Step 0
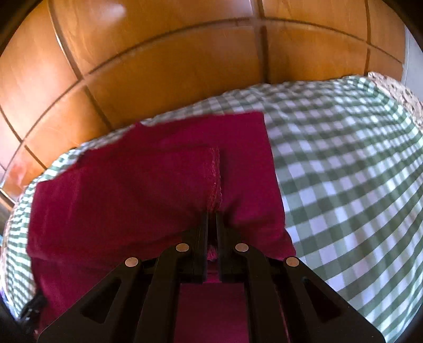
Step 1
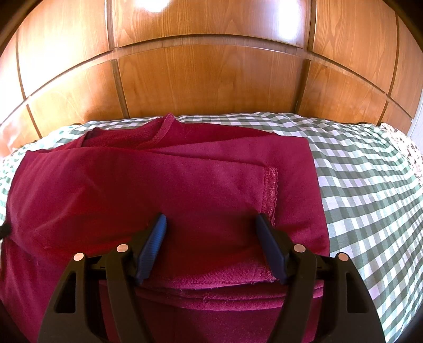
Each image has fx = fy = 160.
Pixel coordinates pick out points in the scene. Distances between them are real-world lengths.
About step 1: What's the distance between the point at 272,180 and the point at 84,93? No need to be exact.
~43 centimeters
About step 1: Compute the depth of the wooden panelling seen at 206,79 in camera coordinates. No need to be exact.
~28 centimeters
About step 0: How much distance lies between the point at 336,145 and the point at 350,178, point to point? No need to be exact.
~5 centimeters
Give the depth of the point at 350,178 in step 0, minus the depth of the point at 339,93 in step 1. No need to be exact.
-14 centimeters
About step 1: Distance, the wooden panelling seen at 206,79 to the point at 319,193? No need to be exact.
~28 centimeters
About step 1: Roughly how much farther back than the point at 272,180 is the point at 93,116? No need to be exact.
~17 centimeters
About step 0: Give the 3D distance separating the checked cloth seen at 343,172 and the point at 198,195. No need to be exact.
~17 centimeters
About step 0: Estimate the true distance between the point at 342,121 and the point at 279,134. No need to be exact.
~13 centimeters
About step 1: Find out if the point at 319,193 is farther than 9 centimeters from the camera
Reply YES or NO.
YES
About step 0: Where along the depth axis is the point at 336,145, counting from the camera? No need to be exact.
~17 centimeters
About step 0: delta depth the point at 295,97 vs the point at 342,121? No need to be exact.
~5 centimeters
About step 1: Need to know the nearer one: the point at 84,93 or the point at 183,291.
the point at 183,291
